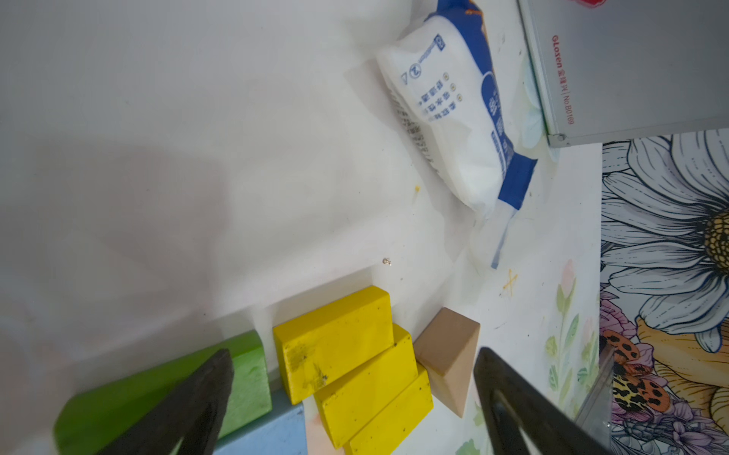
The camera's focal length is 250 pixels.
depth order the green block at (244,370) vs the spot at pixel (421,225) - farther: The spot at pixel (421,225)
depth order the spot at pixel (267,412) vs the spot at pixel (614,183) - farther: The spot at pixel (614,183)
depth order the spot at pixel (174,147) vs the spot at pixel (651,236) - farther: The spot at pixel (651,236)
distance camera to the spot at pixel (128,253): 9.2 centimetres
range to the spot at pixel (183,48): 9.4 centimetres
